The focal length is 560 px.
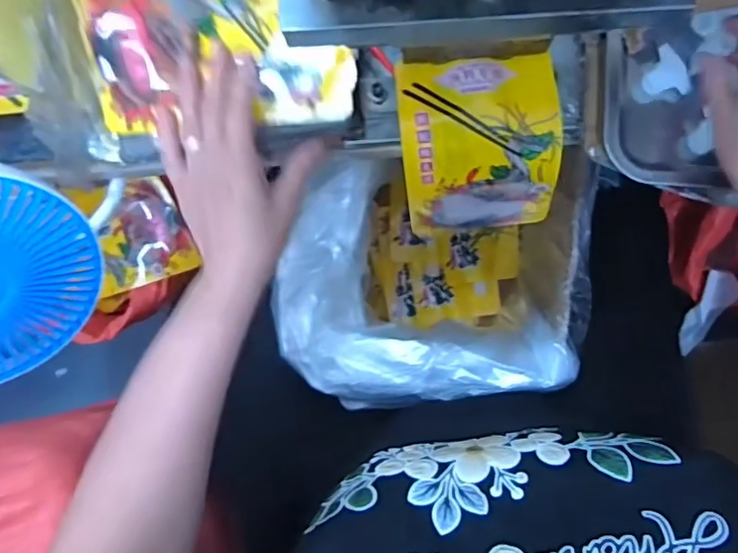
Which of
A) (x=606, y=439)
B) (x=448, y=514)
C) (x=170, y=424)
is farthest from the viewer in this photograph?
(x=170, y=424)

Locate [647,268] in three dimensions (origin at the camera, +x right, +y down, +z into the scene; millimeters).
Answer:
(343, -9, 647)

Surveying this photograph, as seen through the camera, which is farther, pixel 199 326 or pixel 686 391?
pixel 686 391

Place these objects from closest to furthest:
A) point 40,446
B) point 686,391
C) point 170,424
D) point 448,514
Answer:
point 448,514 < point 170,424 < point 40,446 < point 686,391

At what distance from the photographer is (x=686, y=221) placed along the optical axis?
84.9 centimetres

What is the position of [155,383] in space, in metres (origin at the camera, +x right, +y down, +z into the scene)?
(-0.128, 0.066, 0.365)

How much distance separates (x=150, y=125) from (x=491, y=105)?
0.815ft

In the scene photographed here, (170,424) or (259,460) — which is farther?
(259,460)

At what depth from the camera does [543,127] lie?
0.393 metres

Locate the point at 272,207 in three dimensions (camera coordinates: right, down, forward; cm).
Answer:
(-6.6, -4.9, 41.1)

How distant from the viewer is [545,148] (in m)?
0.401

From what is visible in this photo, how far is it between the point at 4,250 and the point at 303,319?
235 millimetres

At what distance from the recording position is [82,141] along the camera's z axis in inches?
17.81

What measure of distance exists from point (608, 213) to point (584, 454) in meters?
0.442

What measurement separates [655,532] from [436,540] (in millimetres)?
102

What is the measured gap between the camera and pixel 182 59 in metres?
0.425

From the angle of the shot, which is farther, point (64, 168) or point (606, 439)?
point (64, 168)

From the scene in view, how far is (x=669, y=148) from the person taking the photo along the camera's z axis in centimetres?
44.2

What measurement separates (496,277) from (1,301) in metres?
0.532

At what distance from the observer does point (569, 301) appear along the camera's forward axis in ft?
1.764

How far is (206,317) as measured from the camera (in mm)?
382

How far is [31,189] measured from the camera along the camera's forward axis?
41.6 cm

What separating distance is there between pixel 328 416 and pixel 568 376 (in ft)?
0.828
